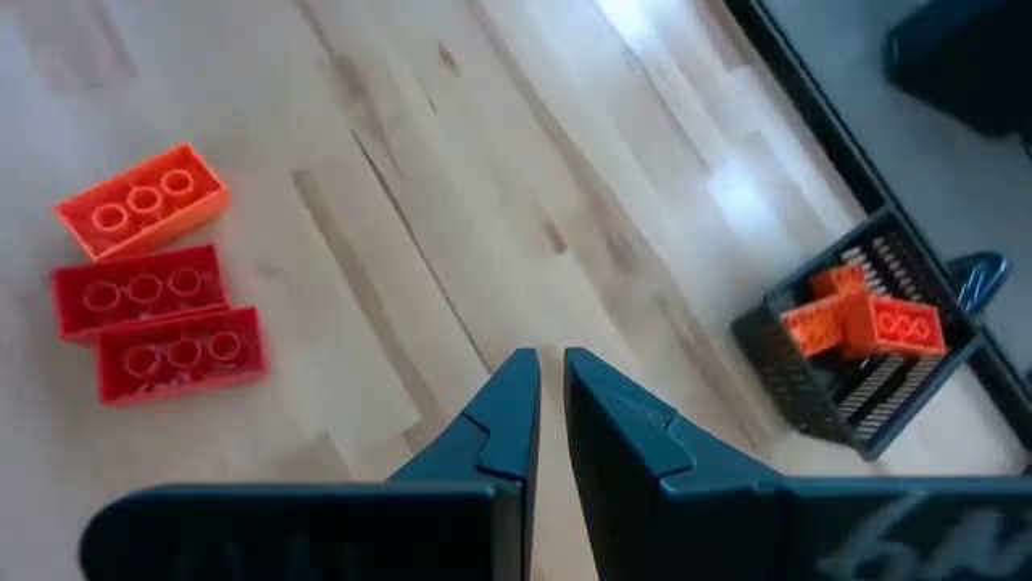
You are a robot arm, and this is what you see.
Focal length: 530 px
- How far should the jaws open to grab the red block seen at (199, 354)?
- It's about 1.3 inches across.
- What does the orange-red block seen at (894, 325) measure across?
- Around 1.4 inches across.
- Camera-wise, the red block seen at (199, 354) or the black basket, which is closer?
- The red block sits closer.
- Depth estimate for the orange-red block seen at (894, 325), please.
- The camera is 13.5 inches from the orange-red block seen at (894, 325).
